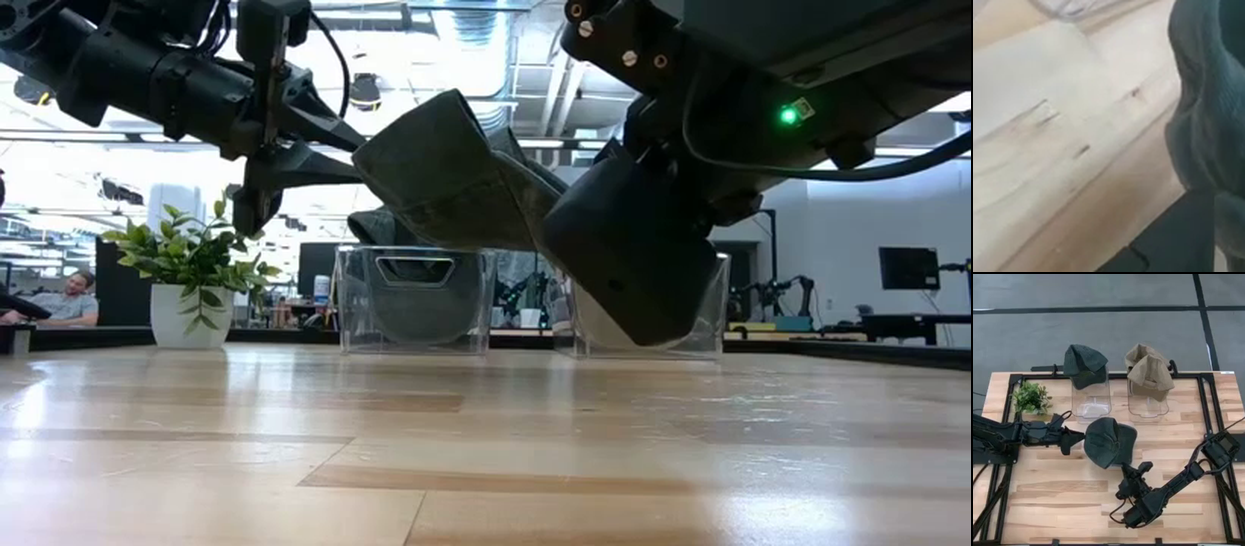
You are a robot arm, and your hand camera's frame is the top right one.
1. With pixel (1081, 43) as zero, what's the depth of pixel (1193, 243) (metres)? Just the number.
-0.281
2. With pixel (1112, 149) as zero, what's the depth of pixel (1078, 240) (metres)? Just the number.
-0.050
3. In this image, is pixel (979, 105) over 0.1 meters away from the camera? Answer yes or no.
Yes
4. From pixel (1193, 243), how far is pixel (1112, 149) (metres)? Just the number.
0.244
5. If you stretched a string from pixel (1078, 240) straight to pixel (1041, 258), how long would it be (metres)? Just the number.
0.023
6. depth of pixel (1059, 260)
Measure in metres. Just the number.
0.258
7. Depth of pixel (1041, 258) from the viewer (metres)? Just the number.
0.254
